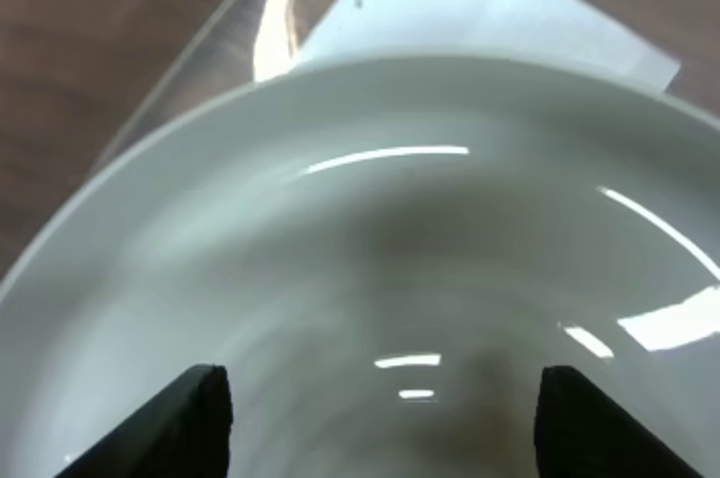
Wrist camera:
The lateral offset of the white round plate at (412,227) from the gripper fingertips is 8 mm right.
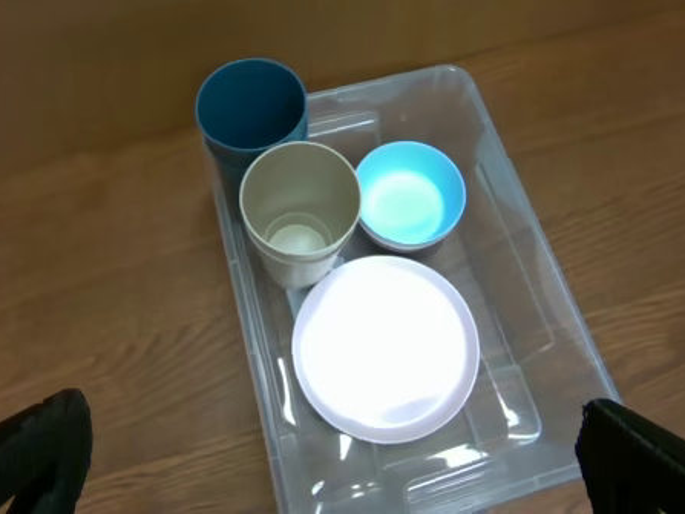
The lateral offset of the white round plate at (386,345) from the gripper fingertips is 49 mm right.
